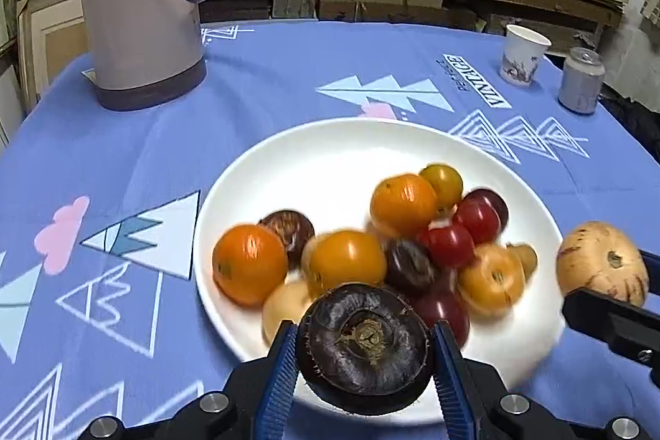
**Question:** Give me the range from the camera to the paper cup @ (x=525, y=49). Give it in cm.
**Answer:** 49.0 centimetres, roughly.

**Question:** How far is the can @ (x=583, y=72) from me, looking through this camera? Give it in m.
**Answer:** Approximately 0.453 metres.

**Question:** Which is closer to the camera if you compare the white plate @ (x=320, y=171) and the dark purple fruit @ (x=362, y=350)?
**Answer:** It's the dark purple fruit.

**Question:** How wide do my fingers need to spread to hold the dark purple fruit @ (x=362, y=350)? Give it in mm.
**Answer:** My estimate is 42 millimetres.

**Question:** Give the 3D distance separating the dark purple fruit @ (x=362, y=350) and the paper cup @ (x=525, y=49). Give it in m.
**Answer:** I get 0.547 metres.

